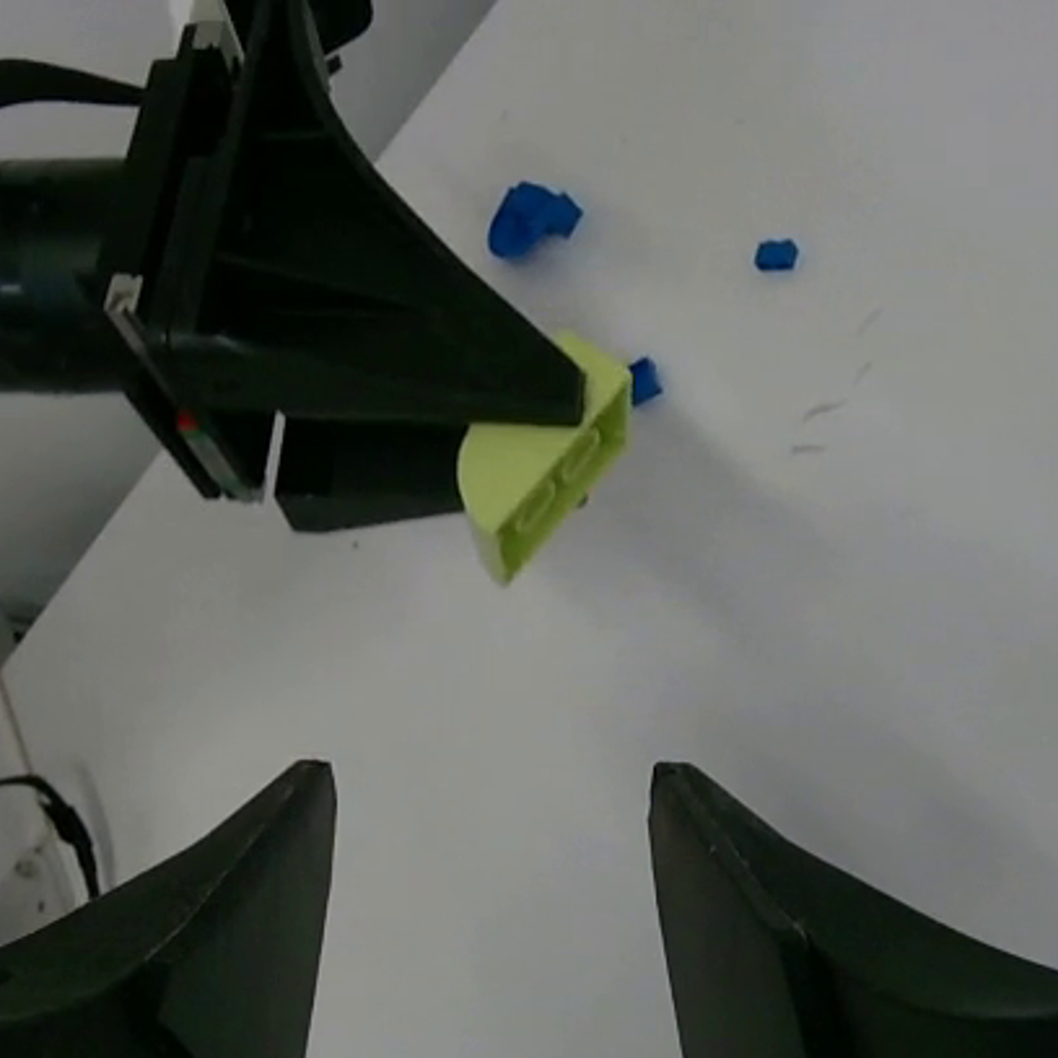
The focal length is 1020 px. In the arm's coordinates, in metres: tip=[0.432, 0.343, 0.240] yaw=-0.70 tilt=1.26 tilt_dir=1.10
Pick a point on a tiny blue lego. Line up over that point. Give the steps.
Tiny blue lego: at (532, 213)
Going straight down, the gripper lands at: (919, 894)
Offset right in the image ≈ -0.135 m
Offset up in the image ≈ 0.334 m
Image right, in the arm's axes = (cos(yaw), sin(yaw)) = (cos(-0.70), sin(-0.70)) = (0.765, -0.644)
Image up, in the arm's axes = (-sin(yaw), cos(yaw)) = (0.644, 0.765)
Move = offset right * image right + offset up * image up = -0.135 * (0.765, -0.644) + 0.334 * (0.644, 0.765) = (0.112, 0.342) m
New position = tip + move = (0.432, 0.343) + (0.112, 0.342) = (0.544, 0.685) m
Length of the move = sqrt(0.112^2 + 0.342^2) = 0.360 m
Already lined up (within 0.02 m)? 0.360 >= 0.02, so no
